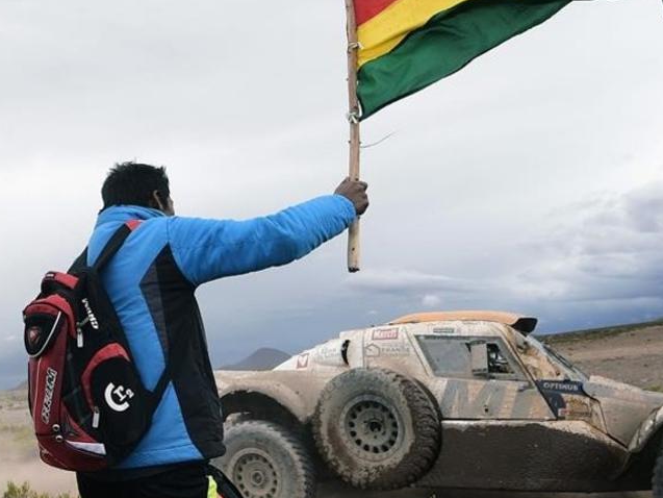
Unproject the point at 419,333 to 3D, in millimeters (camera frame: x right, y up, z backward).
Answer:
(751, -733, -7187)

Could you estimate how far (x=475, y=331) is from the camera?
705 centimetres

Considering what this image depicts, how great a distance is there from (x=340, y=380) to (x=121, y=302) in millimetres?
4392

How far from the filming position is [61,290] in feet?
8.30

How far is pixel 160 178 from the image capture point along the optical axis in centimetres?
298

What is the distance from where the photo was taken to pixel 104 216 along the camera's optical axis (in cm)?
280

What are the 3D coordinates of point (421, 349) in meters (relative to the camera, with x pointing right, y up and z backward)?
(0.75, -0.86, -7.10)

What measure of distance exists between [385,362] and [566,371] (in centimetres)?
150

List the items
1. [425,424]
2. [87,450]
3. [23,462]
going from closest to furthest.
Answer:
[87,450] → [425,424] → [23,462]

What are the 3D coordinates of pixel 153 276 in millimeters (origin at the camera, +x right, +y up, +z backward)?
(-565, -88, -2556)

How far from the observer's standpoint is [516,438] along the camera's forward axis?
6560mm

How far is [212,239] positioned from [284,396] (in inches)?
195

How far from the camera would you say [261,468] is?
7.08m

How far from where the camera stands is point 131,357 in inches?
97.7

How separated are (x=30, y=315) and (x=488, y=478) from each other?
4.92m

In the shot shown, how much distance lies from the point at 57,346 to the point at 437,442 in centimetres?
458

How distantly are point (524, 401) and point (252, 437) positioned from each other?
228cm

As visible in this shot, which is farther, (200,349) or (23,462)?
(23,462)

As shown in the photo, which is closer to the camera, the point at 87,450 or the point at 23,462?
the point at 87,450

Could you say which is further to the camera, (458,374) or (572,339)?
(572,339)

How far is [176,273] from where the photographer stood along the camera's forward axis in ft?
8.45

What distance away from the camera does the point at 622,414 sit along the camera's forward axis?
6.66 meters

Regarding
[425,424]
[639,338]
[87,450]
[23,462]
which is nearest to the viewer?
[87,450]
